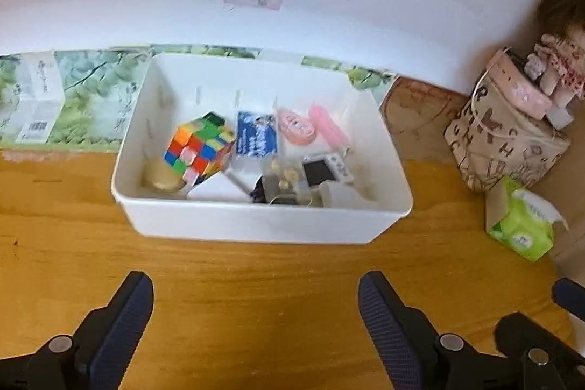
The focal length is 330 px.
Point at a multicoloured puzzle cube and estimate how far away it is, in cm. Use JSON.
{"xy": [202, 143], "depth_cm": 35.6}
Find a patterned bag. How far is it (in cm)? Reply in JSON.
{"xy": [492, 141], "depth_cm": 42.2}
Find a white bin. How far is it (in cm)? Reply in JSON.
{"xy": [181, 87], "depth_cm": 46.5}
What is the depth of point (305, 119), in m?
0.484
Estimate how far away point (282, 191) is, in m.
0.390
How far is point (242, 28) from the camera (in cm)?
39.9
